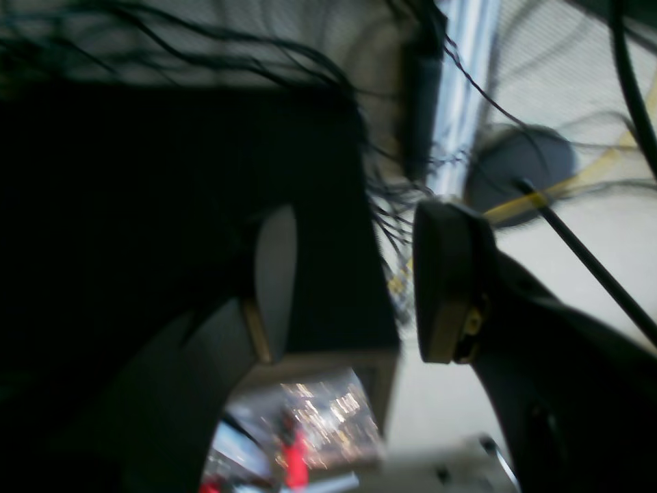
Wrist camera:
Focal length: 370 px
Given point <284, 109> and point <369, 412>, return the one farther from the camera. Reply in plain English.
Answer:
That's point <284, 109>.
Given point <167, 62> and point <239, 190>, return the one farther from the camera. Reply in plain English.
Answer:
That's point <167, 62>.
depth from camera for point <545, 118>
I need it in mm. Reply in plain English.
Answer:
Point <545, 118> sits about 638 millimeters away.
At what distance from the camera does point <245, 74> appear? I need it in mm. Reply in plain English.
Answer:
Approximately 586 millimeters.
How far away from the viewer does point <444, 120> sit? I need it in mm. Reply in plain English.
Answer:
Close to 589 millimeters.
Point <545, 118> and point <369, 412>: distance? I need it in mm. Reply in plain English.
Answer:
Approximately 617 millimeters.
